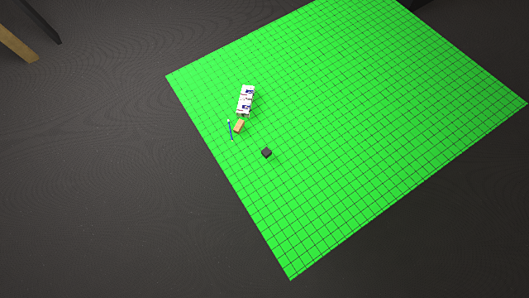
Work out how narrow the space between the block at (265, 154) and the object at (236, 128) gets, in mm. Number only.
144
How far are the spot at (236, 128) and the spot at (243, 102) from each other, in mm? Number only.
141
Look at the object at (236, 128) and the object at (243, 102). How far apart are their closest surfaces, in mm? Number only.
26
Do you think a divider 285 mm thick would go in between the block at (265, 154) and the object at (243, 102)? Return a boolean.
False
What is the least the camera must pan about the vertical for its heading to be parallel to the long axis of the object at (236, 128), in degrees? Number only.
30
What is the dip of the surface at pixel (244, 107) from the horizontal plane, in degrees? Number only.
0
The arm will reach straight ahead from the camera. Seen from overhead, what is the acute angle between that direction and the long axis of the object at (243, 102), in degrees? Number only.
14
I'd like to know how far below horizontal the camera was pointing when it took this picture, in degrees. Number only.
67
